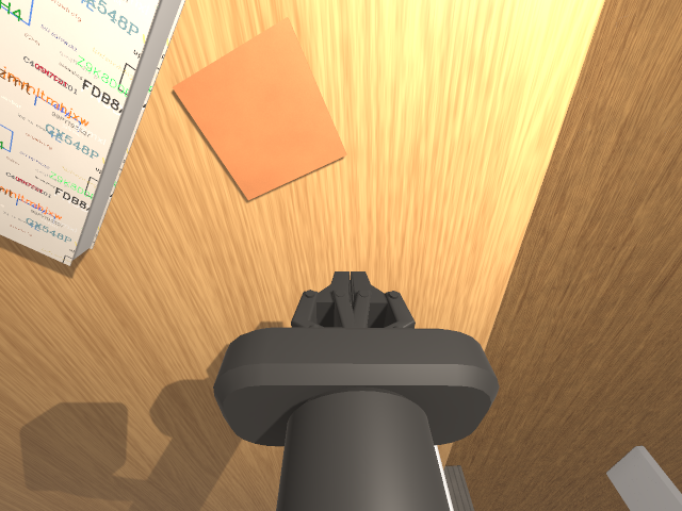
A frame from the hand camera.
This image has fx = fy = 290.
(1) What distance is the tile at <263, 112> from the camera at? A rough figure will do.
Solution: 20 centimeters.
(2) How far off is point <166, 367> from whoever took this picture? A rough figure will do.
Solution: 37 centimeters.
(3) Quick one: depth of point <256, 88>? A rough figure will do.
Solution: 19 centimeters.
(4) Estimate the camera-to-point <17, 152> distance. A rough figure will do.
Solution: 19 centimeters.
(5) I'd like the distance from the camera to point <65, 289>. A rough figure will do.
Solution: 29 centimeters.
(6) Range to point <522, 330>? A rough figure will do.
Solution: 122 centimeters.
